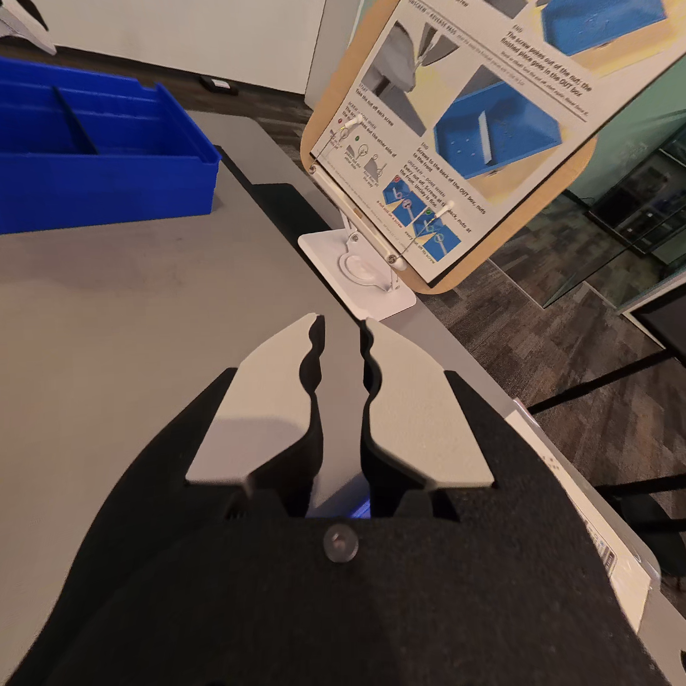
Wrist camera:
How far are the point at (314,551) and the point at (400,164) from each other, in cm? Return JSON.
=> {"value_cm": 42.4}
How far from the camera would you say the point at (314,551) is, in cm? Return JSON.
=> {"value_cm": 4.8}
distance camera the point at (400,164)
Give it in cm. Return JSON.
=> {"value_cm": 37.0}
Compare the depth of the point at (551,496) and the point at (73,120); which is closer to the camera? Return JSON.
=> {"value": "point at (551,496)"}
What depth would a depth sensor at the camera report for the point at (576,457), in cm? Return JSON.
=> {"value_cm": 156.6}
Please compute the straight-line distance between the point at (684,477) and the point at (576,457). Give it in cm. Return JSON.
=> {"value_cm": 123.3}
